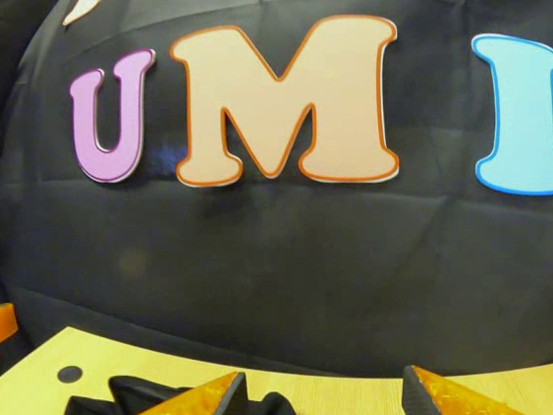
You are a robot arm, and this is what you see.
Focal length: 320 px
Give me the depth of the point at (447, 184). 406 mm
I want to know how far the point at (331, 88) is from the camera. 434 mm
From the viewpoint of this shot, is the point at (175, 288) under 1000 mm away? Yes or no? yes
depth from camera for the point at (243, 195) 495 mm
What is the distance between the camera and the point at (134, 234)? 564 mm
